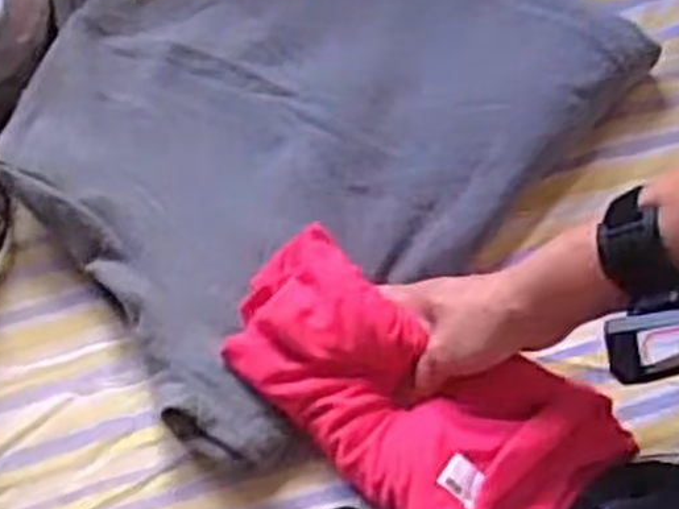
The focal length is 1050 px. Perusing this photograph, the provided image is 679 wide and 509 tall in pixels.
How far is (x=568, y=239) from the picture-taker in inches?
22.95

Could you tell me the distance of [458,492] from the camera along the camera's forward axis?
2.053 feet

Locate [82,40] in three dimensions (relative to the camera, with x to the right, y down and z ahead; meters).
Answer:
(-0.185, -0.154, 0.746)

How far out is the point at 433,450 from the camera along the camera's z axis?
63.5 cm

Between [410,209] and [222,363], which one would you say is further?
[410,209]

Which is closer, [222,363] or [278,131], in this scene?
[222,363]

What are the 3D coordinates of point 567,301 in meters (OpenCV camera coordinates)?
(0.128, 0.026, 0.601)

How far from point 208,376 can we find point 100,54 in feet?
0.83

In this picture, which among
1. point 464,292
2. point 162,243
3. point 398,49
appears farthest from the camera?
point 398,49

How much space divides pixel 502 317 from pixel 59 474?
296mm

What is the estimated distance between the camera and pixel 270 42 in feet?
2.48

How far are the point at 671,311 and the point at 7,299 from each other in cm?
43.0

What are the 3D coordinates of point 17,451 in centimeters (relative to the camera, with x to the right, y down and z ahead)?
(-20.7, 12.7, 66.5)

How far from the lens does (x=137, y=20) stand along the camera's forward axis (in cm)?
76.7

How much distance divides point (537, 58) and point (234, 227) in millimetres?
250

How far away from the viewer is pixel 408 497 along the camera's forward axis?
0.62 metres

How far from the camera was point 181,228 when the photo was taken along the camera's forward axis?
0.70m

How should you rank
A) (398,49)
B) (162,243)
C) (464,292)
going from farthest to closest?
(398,49)
(162,243)
(464,292)

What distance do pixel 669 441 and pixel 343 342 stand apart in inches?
8.68

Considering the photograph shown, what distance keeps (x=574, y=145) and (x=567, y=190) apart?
39 mm

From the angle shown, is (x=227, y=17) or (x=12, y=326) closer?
(x=12, y=326)

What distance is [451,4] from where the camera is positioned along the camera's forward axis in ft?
2.59

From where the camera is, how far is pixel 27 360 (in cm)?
69.2
